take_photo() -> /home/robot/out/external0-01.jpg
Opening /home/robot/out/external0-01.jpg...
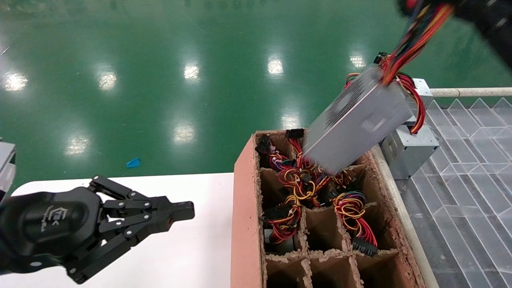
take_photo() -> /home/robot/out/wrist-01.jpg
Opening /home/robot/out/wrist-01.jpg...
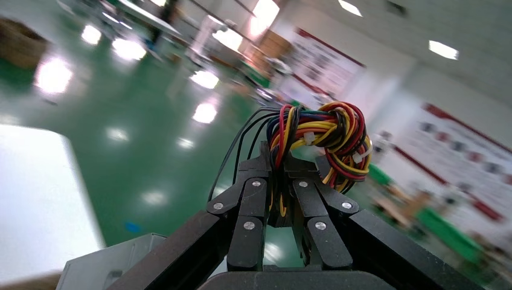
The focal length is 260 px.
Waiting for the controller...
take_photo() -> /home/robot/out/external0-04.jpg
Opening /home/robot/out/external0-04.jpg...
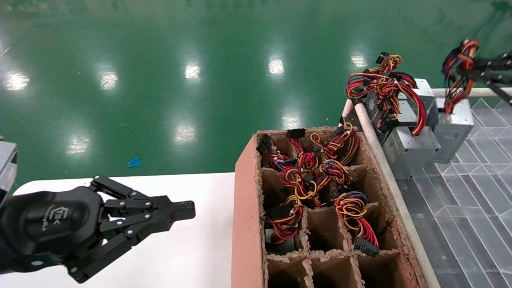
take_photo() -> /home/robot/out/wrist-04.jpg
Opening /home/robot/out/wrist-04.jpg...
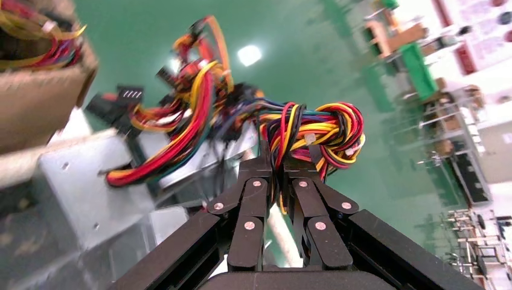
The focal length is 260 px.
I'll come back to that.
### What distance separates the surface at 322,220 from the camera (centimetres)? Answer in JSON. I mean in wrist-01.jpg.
{"estimate_cm": 9.0}

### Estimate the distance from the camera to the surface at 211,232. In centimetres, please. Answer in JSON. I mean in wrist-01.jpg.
{"estimate_cm": 8.9}

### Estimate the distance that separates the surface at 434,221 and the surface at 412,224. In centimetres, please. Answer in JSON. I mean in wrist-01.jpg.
{"estimate_cm": 29.1}

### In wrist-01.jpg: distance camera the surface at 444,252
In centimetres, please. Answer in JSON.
{"estimate_cm": 381.4}

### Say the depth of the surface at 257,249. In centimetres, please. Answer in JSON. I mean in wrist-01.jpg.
{"estimate_cm": 7.7}

